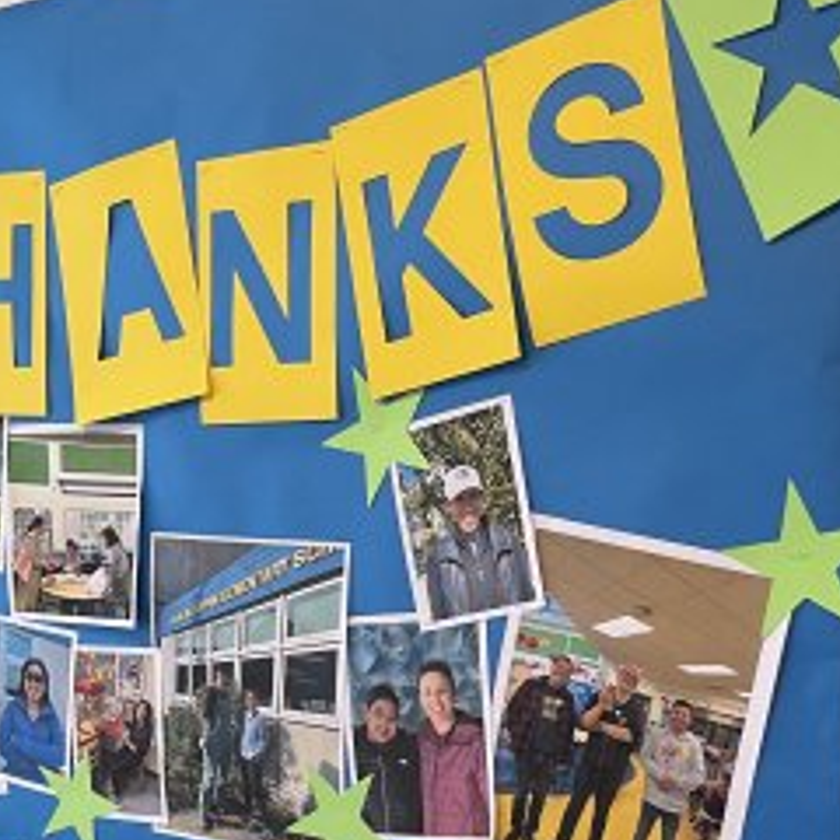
**Question:** How far off is the photograph seen at (631, 715) from whoever took this picture?
**Answer:** ~191 centimetres.

**Question:** Distance of the yellow cut-out letter seen at (596, 173) from the lens?
**Answer:** ~187 centimetres.

**Question:** What's the distance between the photograph seen at (631, 715) and the yellow cut-out letter seen at (596, 173)?
**Answer:** ~44 centimetres.

